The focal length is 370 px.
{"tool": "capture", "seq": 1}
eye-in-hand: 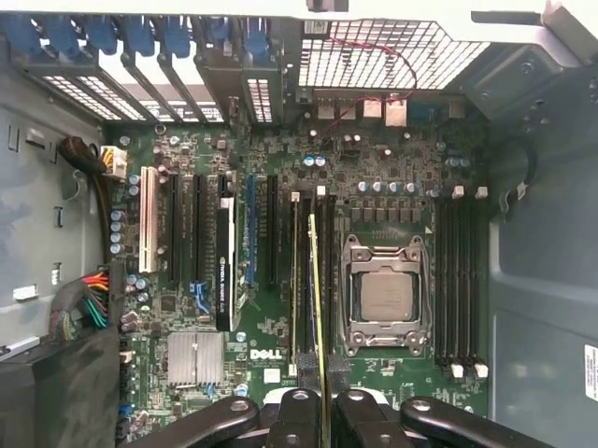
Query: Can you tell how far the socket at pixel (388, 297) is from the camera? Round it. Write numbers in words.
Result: thirty-one centimetres
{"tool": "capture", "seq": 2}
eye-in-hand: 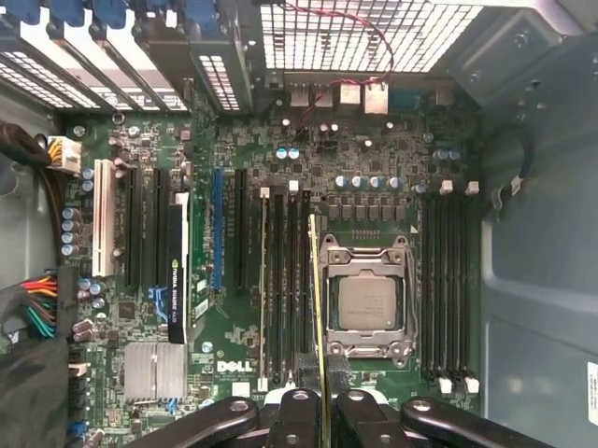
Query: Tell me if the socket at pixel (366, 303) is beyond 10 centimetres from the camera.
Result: yes
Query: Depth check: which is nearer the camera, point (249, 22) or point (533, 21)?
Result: point (533, 21)
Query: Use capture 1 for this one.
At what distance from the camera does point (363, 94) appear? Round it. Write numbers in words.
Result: twenty-nine centimetres
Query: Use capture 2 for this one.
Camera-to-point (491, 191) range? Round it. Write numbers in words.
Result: twenty-eight centimetres
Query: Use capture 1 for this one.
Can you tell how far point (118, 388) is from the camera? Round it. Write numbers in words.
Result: twenty-eight centimetres
